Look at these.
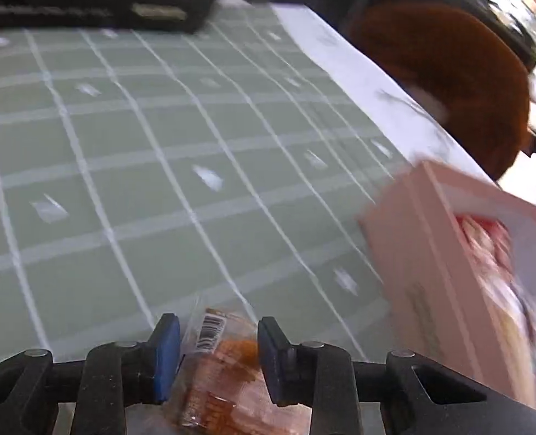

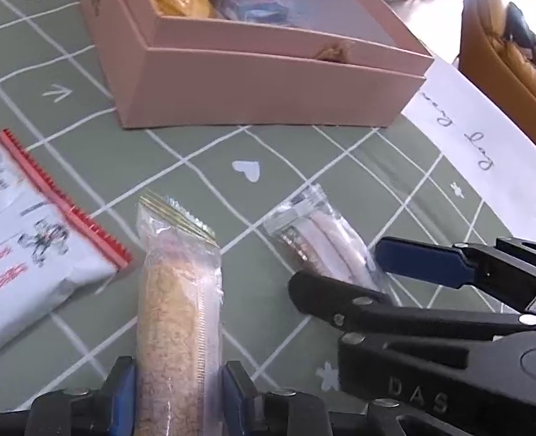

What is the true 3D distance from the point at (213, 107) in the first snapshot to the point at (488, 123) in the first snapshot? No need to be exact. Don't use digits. seventy-seven centimetres
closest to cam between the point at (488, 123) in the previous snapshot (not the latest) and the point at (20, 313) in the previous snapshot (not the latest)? the point at (20, 313) in the previous snapshot (not the latest)
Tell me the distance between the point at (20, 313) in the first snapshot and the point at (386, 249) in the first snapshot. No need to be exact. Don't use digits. twenty-two centimetres
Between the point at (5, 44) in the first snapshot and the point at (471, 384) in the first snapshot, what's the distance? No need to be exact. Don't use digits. thirty-four centimetres
